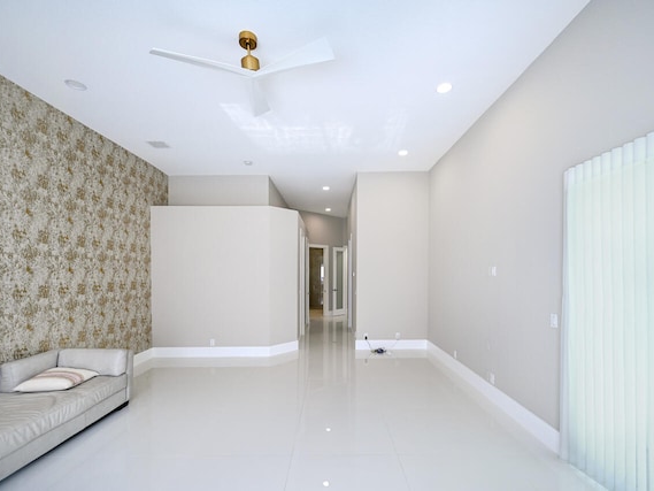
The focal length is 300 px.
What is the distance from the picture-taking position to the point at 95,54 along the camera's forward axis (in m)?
2.53

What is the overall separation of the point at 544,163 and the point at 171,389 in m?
4.73

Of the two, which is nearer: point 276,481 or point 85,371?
point 276,481

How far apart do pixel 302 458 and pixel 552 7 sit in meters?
3.71

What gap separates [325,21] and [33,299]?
369 centimetres

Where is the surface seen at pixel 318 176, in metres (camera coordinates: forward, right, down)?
(5.81, -0.13, -1.32)

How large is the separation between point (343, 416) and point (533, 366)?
182cm

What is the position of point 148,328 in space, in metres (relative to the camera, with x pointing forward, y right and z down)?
(5.16, -2.92, 1.37)

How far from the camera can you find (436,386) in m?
3.74

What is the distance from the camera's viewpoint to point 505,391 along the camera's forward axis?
298cm

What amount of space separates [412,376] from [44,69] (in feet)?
16.8

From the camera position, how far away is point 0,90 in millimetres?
2859

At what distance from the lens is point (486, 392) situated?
331 cm

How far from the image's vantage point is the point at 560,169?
2.27m

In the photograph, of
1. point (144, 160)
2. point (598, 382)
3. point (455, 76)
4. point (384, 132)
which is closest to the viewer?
point (598, 382)

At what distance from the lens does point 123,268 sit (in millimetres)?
4530

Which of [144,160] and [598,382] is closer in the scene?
[598,382]

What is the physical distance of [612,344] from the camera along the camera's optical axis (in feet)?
5.86

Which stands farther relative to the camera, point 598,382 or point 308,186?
point 308,186

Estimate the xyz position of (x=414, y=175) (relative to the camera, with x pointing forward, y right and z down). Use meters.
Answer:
(5.49, 1.62, -1.29)

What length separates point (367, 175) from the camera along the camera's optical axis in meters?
5.54

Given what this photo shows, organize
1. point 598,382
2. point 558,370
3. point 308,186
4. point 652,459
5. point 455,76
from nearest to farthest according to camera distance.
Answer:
point 652,459 → point 598,382 → point 558,370 → point 455,76 → point 308,186

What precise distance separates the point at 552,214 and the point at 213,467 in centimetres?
327
